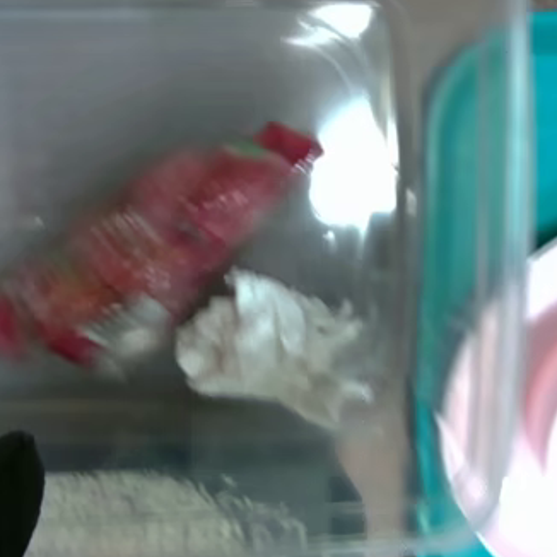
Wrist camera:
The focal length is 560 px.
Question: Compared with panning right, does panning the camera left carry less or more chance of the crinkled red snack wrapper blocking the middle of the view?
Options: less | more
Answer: more

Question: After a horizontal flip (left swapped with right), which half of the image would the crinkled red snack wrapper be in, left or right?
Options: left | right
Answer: right

